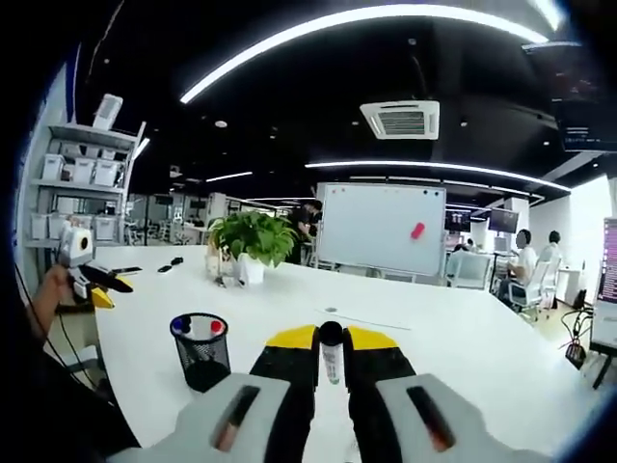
Next: the holder at pixel (x=201, y=352) or the whiteboard at pixel (x=384, y=229), which is closer to the camera? Answer: The holder
Estimate the camera's range to the spot at (x=240, y=304). Answer: 57 cm
Now find how far the holder at pixel (x=201, y=352) is from the whiteboard at pixel (x=384, y=229). Answer: 133 cm
Out of the spot at (x=216, y=185) and the spot at (x=332, y=307), which is closer in? Answer: The spot at (x=332, y=307)
Which would the camera see as farther away: the spot at (x=212, y=210) or the spot at (x=365, y=299)? Answer: The spot at (x=212, y=210)
What's the depth of the spot at (x=428, y=368) in this frame? Answer: 29 cm
the depth at the spot at (x=458, y=201)? Answer: 477 cm
Judging from the image, how far is the spot at (x=212, y=210) from the spot at (x=428, y=368)? Answer: 602 cm
